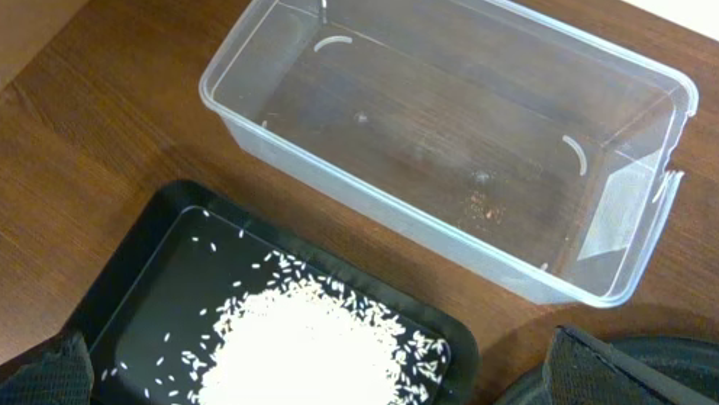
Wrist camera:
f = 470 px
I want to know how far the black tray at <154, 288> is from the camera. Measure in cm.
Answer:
Its depth is about 37.5 centimetres.
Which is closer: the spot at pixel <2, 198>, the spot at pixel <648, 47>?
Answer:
The spot at pixel <2, 198> is nearer the lens.
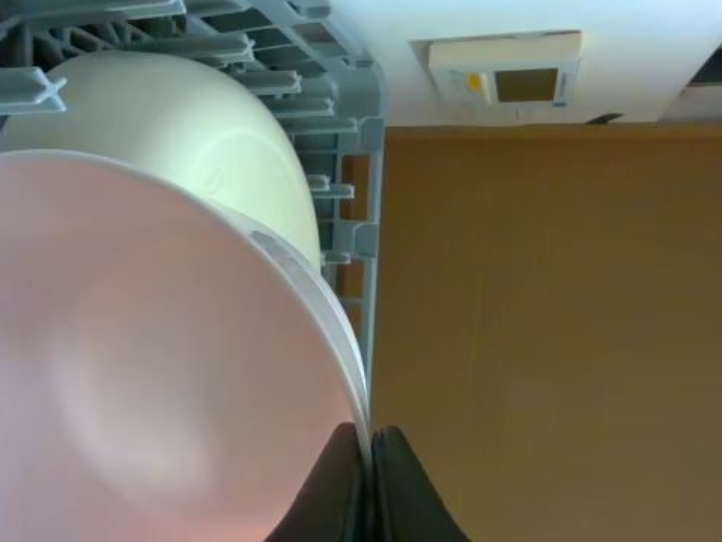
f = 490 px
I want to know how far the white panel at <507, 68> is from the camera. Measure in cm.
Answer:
Its depth is about 41.0 centimetres.
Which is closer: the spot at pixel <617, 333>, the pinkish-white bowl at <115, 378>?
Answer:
The pinkish-white bowl at <115, 378> is nearer the lens.
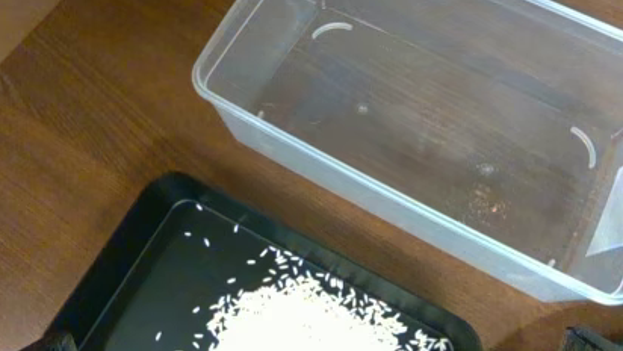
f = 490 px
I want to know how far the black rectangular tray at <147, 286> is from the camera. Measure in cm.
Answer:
Its depth is about 38.5 centimetres.
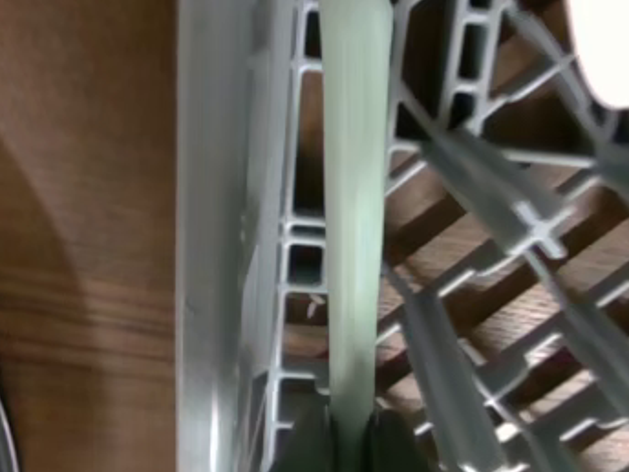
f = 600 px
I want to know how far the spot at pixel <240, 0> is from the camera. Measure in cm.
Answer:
Its depth is about 8.0 centimetres.
